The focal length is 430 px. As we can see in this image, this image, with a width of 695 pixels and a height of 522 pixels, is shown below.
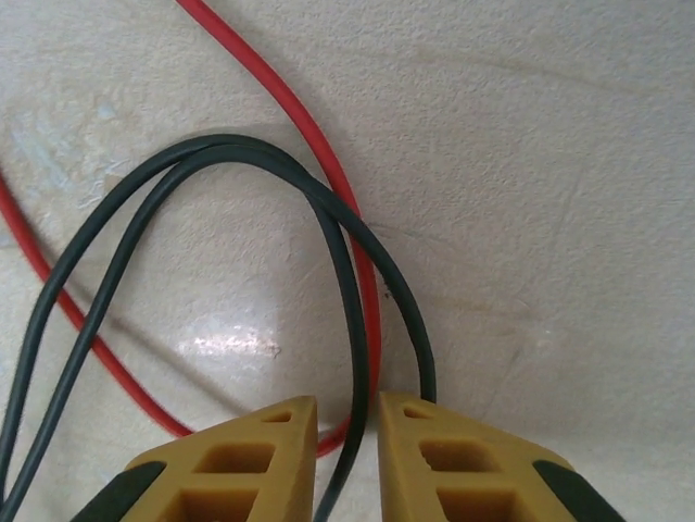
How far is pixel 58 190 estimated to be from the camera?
0.304 ft

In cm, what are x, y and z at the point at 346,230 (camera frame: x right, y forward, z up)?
(0.0, 8.1, 0.5)

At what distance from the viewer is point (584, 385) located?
8.7 cm

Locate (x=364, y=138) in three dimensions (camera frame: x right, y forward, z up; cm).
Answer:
(0.4, 7.9, 2.2)

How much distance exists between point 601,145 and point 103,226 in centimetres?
10.0

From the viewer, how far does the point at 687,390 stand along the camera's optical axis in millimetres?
83

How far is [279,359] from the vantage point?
96mm

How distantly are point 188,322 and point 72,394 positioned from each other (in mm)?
42

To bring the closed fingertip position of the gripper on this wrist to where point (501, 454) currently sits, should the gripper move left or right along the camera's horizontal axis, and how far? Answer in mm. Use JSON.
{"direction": "right", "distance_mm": 24}

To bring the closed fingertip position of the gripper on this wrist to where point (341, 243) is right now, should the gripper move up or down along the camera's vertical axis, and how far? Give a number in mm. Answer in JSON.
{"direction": "up", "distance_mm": 37}

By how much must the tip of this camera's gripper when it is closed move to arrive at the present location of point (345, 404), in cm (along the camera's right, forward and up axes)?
(0.0, 0.3, 0.1)

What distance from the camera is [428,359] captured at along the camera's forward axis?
0.088 meters

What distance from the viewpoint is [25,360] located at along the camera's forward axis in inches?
3.98

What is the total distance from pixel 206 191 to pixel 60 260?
3.8 centimetres

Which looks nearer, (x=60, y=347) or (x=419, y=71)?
(x=419, y=71)

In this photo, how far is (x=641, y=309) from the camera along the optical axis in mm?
80

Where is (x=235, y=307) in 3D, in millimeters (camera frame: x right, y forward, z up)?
(-24, 94, -11)

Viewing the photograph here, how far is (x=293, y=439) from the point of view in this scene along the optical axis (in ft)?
0.234

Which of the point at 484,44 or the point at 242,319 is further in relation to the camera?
the point at 242,319

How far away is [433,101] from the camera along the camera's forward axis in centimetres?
7.5

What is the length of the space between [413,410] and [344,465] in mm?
28

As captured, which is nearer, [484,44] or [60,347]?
[484,44]

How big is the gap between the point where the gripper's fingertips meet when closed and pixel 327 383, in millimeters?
8

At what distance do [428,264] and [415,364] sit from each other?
0.023 m

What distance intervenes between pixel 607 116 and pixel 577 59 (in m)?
0.011
